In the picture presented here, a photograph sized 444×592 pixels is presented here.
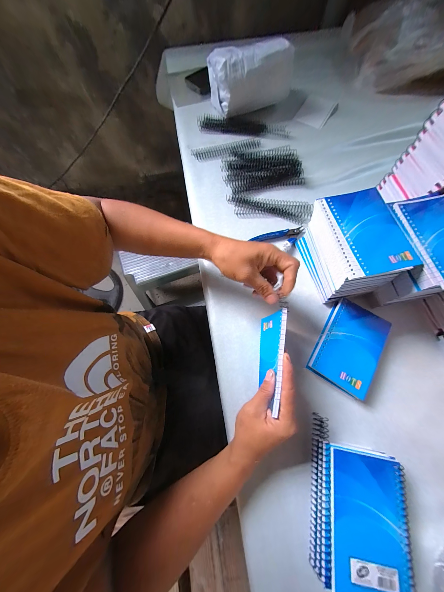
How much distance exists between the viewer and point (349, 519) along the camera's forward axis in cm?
21.6

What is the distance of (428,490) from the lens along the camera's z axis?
24.9 cm

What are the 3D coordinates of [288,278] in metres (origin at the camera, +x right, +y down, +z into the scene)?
(0.086, -0.023, 0.244)

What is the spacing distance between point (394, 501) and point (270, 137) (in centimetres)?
70.0

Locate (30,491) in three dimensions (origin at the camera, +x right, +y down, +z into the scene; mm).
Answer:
(-143, 146, 140)

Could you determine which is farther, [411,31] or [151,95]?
[151,95]

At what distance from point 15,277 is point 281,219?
1.351ft

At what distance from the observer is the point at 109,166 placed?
3.349 ft

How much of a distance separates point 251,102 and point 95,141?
86.3 centimetres

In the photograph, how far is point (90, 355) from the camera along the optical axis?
0.215 metres

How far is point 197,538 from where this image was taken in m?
0.215

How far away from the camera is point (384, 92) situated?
19.45 inches

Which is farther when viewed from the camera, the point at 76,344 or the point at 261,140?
the point at 261,140

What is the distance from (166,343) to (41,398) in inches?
10.94

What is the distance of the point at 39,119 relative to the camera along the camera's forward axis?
2.651ft

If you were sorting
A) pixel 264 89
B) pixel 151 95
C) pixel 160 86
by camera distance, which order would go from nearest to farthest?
pixel 264 89, pixel 160 86, pixel 151 95

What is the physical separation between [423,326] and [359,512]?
0.286 meters

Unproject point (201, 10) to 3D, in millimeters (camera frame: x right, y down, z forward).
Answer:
(-59, -835, 550)

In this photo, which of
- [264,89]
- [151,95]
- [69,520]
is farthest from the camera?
[151,95]

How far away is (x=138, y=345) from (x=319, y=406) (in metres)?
0.291

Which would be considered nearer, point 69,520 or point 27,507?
point 27,507

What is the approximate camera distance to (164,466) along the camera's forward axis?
324 mm

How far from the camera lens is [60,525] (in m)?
0.155
